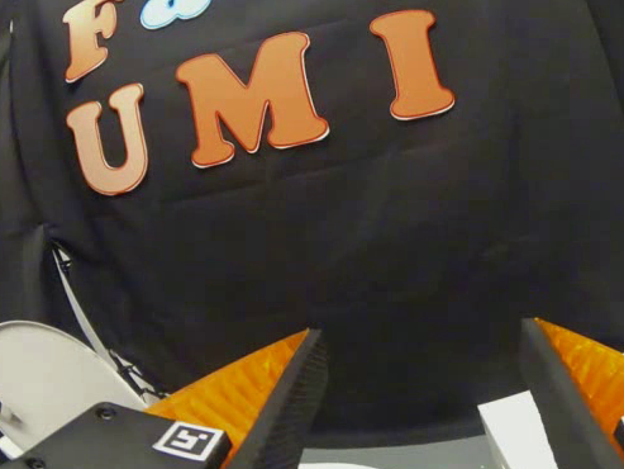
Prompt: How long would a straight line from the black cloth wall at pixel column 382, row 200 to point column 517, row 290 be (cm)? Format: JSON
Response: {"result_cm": 43}

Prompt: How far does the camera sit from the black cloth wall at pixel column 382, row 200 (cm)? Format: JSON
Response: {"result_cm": 97}

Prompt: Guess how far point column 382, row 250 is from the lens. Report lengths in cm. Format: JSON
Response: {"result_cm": 99}

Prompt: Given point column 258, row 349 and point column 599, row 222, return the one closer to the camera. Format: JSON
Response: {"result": "point column 599, row 222"}

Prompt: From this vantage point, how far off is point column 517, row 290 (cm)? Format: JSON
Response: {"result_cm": 96}

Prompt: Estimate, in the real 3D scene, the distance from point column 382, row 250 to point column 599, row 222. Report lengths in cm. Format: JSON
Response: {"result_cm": 56}

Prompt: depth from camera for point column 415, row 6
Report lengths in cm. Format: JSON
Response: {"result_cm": 88}

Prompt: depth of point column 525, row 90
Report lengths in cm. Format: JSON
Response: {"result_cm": 86}

